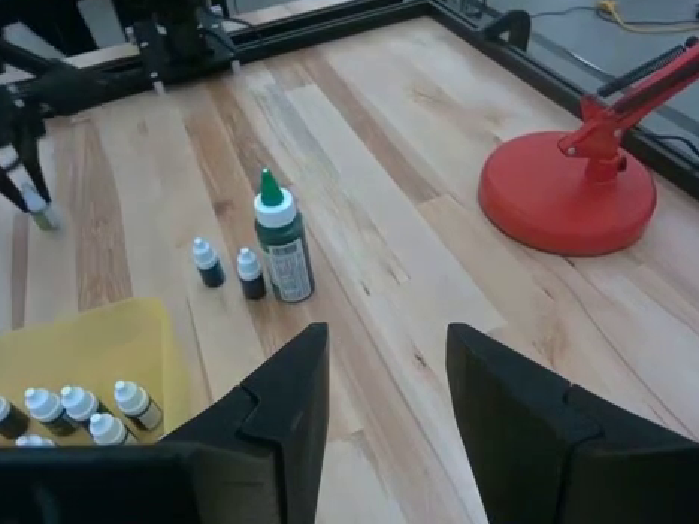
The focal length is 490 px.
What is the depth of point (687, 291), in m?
0.368
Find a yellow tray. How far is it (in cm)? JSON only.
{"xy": [109, 345], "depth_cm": 33.1}
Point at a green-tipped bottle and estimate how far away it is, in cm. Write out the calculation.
Location: (278, 224)
Edge pixels: (259, 239), (303, 231)
Size in the image = sqrt((303 - 259)^2 + (239 - 231)^2) = 45 px
Physical size: about 3.2 cm
Distance = focal length * physical size / size in the image = 490 * 3.2 / 45 = 34.8 cm
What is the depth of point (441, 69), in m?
0.631
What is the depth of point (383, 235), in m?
0.437
